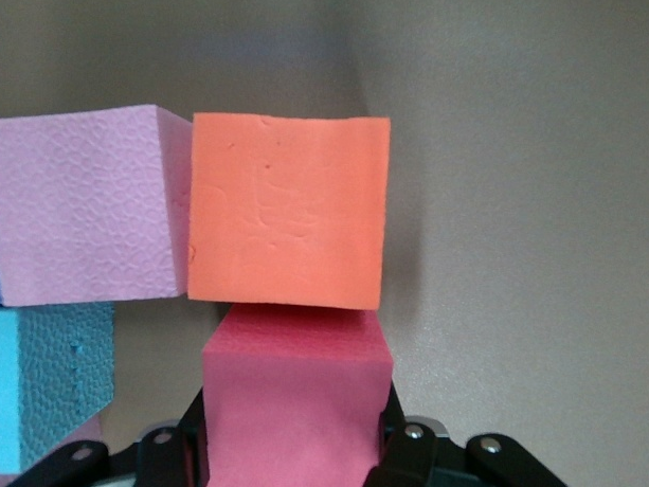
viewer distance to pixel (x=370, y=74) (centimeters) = 17.9
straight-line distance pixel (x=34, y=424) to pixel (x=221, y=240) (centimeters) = 10.2
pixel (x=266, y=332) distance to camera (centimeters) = 13.1
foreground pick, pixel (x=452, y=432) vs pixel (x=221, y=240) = pixel (x=221, y=240)
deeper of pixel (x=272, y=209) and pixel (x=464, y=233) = pixel (x=464, y=233)
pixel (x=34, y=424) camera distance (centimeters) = 14.8
